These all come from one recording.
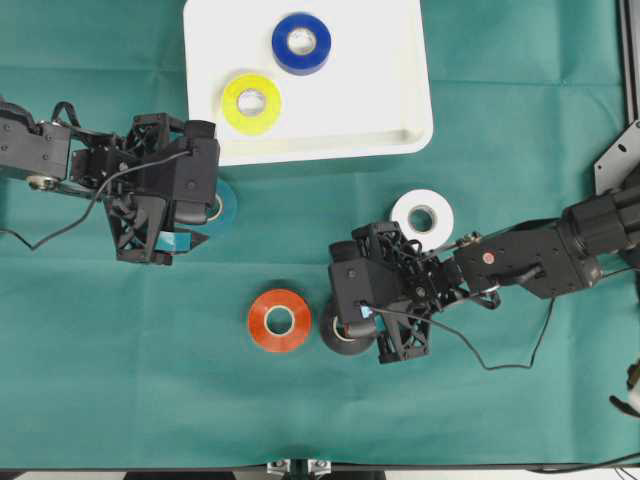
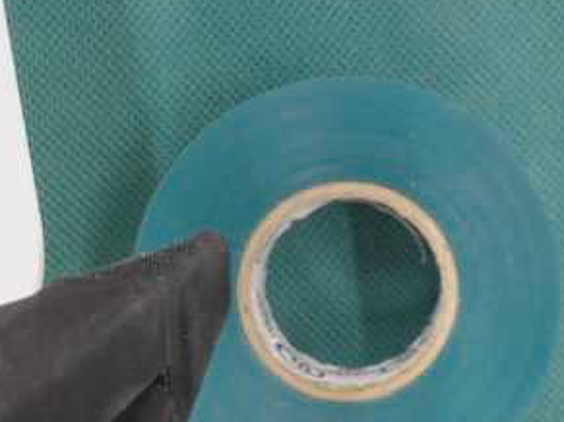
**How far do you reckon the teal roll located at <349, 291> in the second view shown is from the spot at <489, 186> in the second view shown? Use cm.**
About 3.5 cm, straight-line.

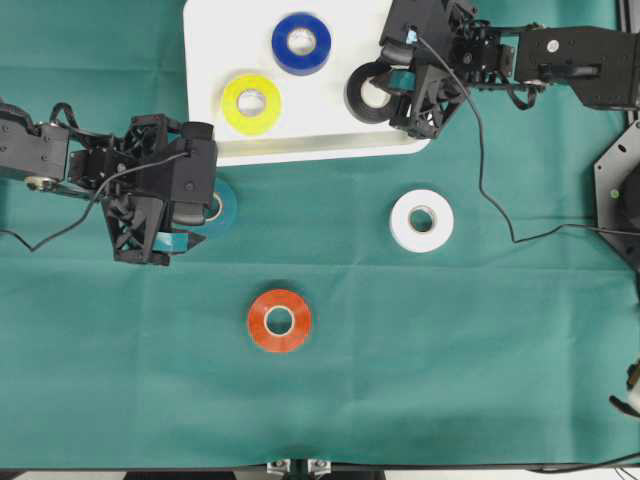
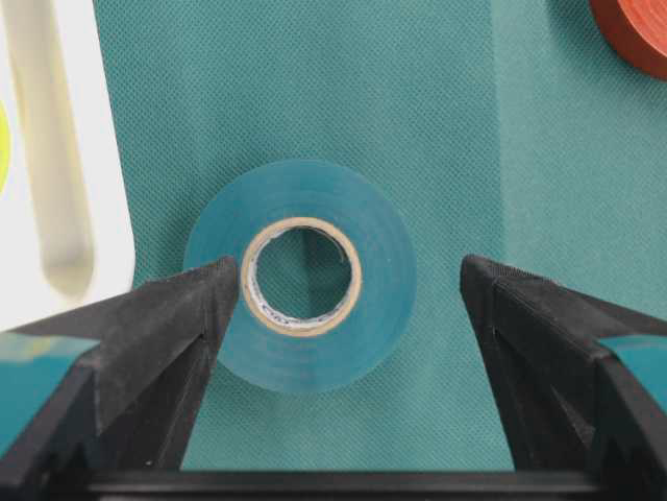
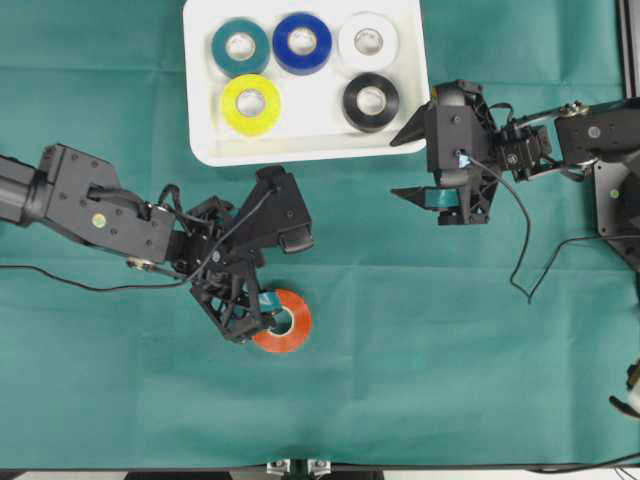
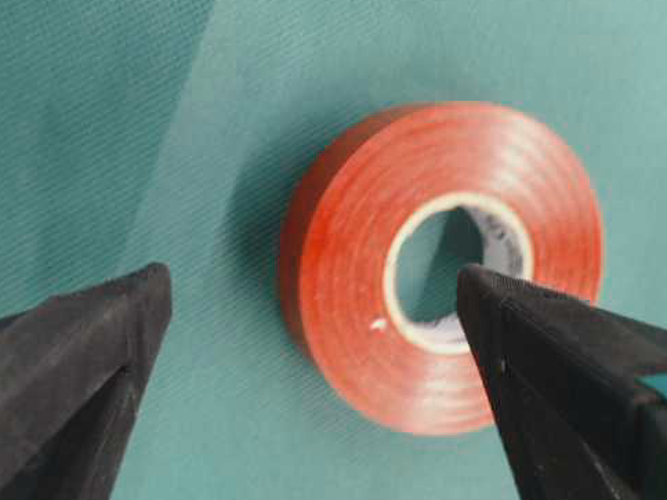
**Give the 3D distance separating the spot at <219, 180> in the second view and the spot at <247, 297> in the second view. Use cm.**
Looks like 2.0 cm.

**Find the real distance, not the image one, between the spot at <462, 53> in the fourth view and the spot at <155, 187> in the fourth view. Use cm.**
The distance is about 11.1 cm.

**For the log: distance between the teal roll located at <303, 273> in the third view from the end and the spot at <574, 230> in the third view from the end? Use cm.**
9.2 cm or so.

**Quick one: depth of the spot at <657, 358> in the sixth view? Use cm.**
Roughly 10.6 cm.

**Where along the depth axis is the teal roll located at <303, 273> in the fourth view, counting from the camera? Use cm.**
Somewhere near 22.2 cm.

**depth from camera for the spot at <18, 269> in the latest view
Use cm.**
Its depth is about 18.3 cm.

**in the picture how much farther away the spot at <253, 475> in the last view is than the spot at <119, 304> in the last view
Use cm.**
Looks like 7.3 cm.

